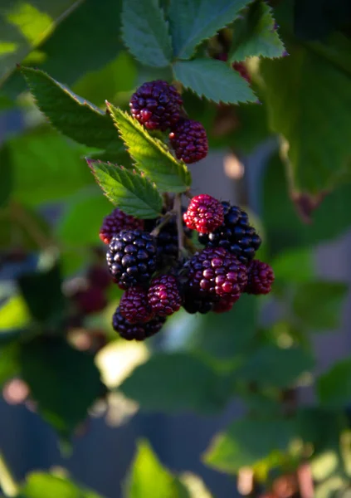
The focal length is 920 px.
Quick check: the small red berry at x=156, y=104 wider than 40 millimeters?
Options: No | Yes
No
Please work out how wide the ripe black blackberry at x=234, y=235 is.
16 millimeters.
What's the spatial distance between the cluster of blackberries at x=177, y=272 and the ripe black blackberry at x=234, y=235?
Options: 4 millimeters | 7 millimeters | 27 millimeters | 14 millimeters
27 millimeters
